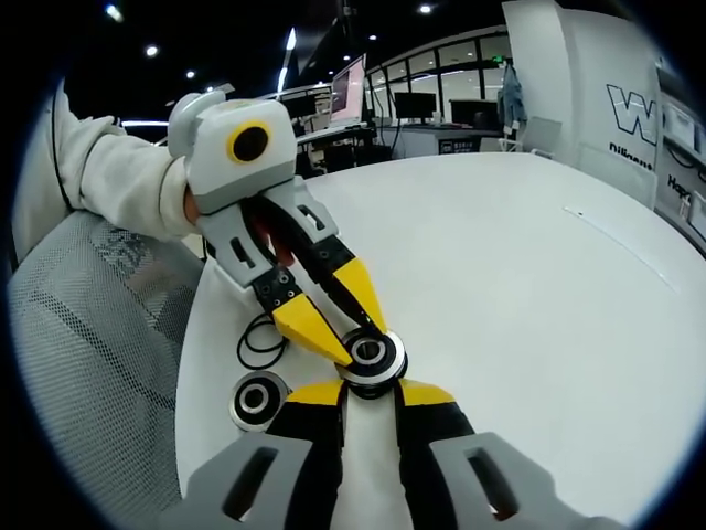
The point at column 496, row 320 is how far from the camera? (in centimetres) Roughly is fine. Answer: approx. 15 cm
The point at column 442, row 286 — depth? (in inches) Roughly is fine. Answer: approx. 7 in
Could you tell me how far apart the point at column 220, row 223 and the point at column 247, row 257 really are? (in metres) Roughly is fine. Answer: approx. 0.03 m
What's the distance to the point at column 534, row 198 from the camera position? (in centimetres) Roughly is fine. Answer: approx. 33 cm
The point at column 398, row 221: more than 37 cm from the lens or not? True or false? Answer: false
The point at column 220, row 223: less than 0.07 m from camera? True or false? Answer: false
